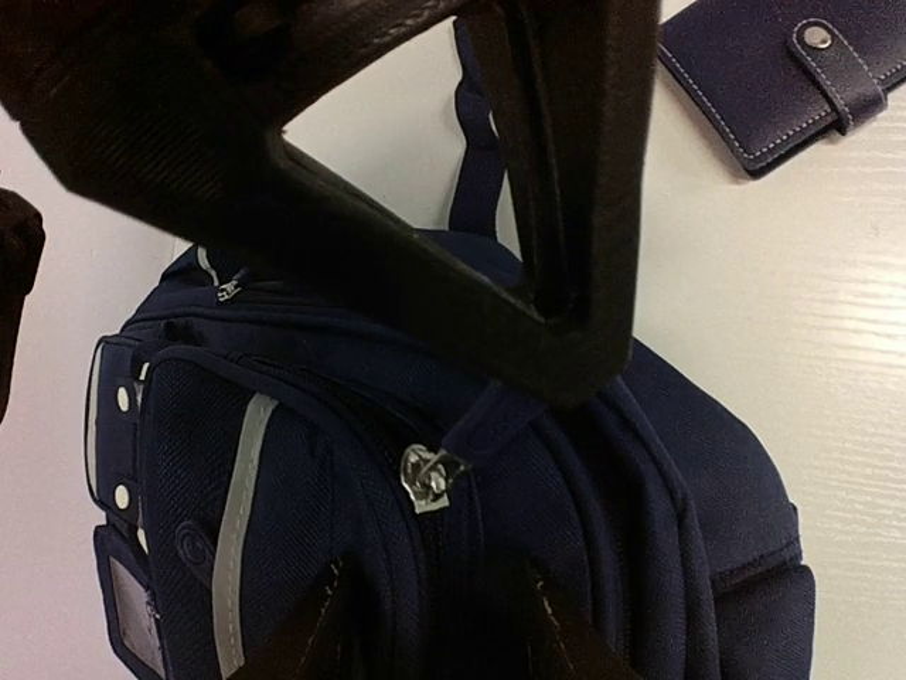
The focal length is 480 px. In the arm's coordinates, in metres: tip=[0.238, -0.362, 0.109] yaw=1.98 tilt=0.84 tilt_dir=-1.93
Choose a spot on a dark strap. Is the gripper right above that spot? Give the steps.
Dark strap: at (473, 213)
Going straight down, the gripper lands at: (442, 574)
Error right in the image: about -0.055 m, ignoring height (the point only appears right of the landing spot because of the viewpoint)
Error up in the image: about 0.114 m
Image right, in the arm's axes = (cos(yaw), sin(yaw)) = (cos(1.98), sin(1.98)) = (-0.398, 0.917)
Image up, in the arm's axes = (-sin(yaw), cos(yaw)) = (-0.917, -0.398)
Move = error right * image right + error up * image up = -0.055 * (-0.398, 0.917) + 0.114 * (-0.917, -0.398) = (-0.083, -0.096) m
New position = tip + move = (0.238, -0.362) + (-0.083, -0.096) = (0.155, -0.458) m
Distance to move = sqrt((-0.083)^2 + (-0.096)^2) = 0.127 m
Lined up (within 0.02 m)? 0.127 >= 0.02, so no
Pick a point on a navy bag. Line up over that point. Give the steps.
Navy bag: at (288, 454)
Going straight down, the gripper lands at: (442, 574)
Error right in the image: about -0.038 m
Error up in the image: about 0.024 m
Image right, in the arm's axes = (cos(yaw), sin(yaw)) = (cos(1.98), sin(1.98)) = (-0.398, 0.917)
Image up, in the arm's axes = (-sin(yaw), cos(yaw)) = (-0.917, -0.398)
Move = error right * image right + error up * image up = -0.038 * (-0.398, 0.917) + 0.024 * (-0.917, -0.398) = (-0.007, -0.044) m
New position = tip + move = (0.238, -0.362) + (-0.007, -0.044) = (0.231, -0.406) m
Distance to move = sqrt((-0.007)^2 + (-0.044)^2) = 0.045 m
Lined up before moving (within 0.02 m)? 0.045 >= 0.02, so no
